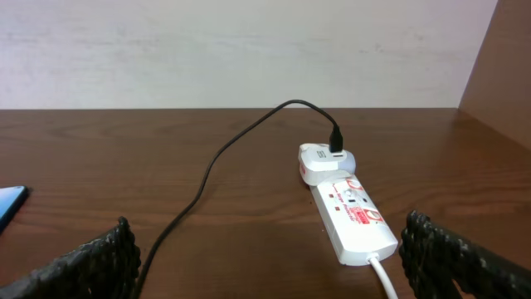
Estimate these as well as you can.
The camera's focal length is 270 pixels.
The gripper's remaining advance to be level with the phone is 209 millimetres.
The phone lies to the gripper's left.
